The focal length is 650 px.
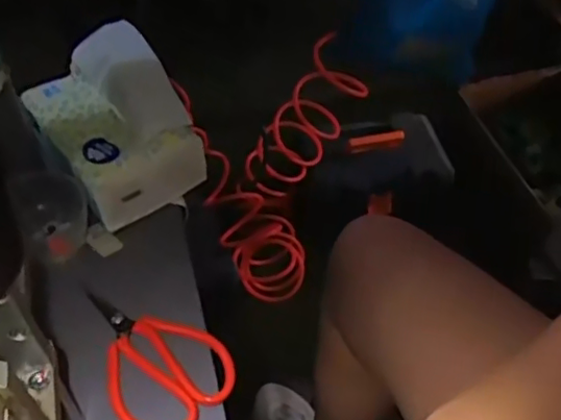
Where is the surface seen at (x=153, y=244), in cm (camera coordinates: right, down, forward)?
(-9.9, 2.7, 50.6)

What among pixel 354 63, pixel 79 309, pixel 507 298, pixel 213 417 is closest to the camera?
pixel 213 417

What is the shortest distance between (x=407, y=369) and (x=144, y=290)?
296mm

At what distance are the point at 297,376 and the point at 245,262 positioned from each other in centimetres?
22.4

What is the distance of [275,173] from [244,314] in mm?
266

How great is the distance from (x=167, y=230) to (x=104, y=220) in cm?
5.1

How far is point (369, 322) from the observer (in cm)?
67.2

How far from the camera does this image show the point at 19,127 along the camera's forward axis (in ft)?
1.509

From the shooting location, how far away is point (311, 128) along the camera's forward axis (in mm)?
1142

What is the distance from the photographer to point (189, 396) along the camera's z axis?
412 mm

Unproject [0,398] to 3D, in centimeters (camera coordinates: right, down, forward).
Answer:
(-10.8, 7.3, 25.1)

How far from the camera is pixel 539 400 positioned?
247mm

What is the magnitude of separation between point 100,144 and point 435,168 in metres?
0.910

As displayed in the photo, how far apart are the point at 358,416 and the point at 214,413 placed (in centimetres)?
34.4

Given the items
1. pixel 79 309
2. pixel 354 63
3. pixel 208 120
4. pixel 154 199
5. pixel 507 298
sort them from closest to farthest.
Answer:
1. pixel 79 309
2. pixel 154 199
3. pixel 507 298
4. pixel 354 63
5. pixel 208 120

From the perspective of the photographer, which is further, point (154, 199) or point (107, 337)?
point (154, 199)

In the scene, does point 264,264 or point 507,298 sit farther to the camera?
point 264,264

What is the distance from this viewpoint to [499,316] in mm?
596

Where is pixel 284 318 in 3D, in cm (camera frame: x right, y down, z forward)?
(0.7, 19.4, 115.5)

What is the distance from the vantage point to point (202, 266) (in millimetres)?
1099

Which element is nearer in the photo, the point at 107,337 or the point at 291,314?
the point at 107,337

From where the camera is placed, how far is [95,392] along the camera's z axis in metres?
0.417

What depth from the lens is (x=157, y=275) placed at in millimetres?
486
